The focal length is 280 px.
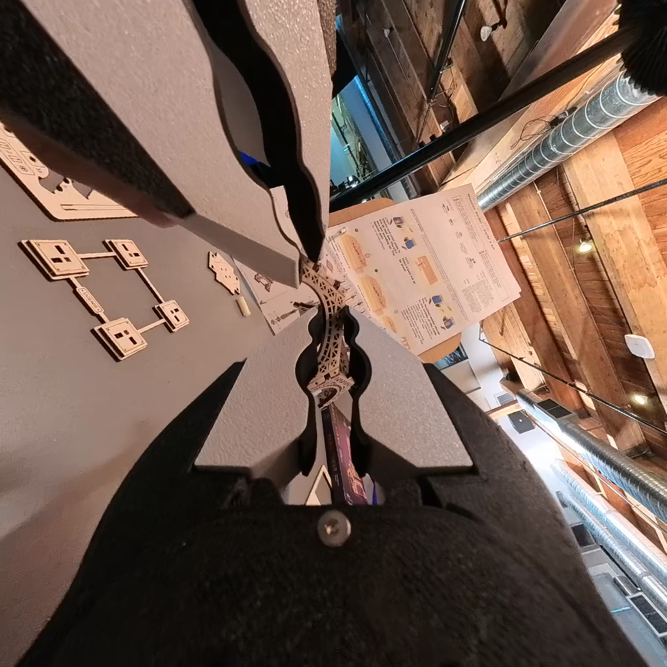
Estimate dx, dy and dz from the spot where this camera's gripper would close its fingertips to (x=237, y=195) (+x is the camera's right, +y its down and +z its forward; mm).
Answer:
(-26, -23, -76)

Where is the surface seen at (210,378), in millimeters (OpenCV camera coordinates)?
(-113, 41, 256)

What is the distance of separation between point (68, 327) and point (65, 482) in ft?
0.28

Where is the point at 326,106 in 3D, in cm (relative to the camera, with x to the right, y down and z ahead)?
(-0.2, -7.2, 8.9)

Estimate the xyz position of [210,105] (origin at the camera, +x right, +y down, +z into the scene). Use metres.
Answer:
(-0.027, -0.051, 0.062)

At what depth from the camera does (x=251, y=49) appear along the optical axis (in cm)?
6.9

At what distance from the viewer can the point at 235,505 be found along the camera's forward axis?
6.0 cm

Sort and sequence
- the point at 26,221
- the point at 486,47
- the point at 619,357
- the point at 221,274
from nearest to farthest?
the point at 26,221, the point at 221,274, the point at 486,47, the point at 619,357

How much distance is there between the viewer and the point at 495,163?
134.87 inches

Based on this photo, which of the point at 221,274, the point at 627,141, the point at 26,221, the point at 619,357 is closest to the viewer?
the point at 26,221

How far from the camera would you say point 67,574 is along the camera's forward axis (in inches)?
4.63

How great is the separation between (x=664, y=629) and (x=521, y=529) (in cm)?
777.6

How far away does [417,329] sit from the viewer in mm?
536

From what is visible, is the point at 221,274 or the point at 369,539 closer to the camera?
the point at 369,539

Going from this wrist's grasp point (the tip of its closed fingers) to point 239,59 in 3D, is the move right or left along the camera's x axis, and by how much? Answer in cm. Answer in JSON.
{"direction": "left", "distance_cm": 2.5}

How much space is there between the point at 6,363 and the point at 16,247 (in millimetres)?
73

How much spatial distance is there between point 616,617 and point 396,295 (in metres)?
7.65

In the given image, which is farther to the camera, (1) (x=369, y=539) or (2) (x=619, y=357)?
(2) (x=619, y=357)

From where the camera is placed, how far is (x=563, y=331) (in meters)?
4.05

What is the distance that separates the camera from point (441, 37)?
387.9cm

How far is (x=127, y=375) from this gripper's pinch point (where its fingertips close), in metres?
0.14

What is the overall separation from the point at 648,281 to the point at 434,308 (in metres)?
3.63

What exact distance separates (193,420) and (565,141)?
121.34 inches

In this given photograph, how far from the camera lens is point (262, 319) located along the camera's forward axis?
1.394ft

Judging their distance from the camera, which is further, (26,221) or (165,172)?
(26,221)

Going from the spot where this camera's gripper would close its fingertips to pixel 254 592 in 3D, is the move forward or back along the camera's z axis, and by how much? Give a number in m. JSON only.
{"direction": "back", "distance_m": 0.110}

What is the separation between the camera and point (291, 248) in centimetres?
10.2
